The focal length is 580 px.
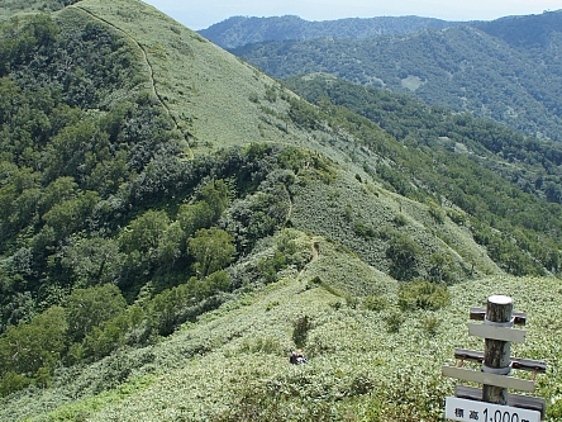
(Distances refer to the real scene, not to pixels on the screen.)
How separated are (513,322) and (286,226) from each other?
155ft

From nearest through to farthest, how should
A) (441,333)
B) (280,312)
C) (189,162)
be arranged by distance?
(441,333) → (280,312) → (189,162)

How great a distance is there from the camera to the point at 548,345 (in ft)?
48.4

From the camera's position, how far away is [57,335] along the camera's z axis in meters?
47.8

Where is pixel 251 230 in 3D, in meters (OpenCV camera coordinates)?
(-2.74, 1.80, 53.61)

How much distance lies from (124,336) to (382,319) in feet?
77.7

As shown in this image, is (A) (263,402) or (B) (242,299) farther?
(B) (242,299)

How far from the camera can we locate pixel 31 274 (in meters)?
62.1

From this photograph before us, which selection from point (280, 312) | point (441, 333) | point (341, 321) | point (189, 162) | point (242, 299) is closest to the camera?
point (441, 333)

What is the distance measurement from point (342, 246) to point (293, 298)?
593 inches

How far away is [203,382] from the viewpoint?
68.7ft

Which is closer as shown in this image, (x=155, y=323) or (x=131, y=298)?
(x=155, y=323)

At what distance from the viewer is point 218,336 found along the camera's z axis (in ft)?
100

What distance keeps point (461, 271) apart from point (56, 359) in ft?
122

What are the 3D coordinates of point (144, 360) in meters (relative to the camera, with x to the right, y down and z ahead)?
(-7.52, 8.27, 31.73)

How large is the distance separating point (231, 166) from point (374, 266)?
21.3 m

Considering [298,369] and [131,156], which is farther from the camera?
[131,156]

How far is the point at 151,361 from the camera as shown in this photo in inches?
1224

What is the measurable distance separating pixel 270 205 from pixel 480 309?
1962 inches

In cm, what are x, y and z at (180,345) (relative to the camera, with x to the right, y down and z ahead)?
(-558, 746, 3189)

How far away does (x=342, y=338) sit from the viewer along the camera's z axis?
22661 millimetres

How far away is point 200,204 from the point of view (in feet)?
184

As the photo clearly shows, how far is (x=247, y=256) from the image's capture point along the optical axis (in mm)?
50761
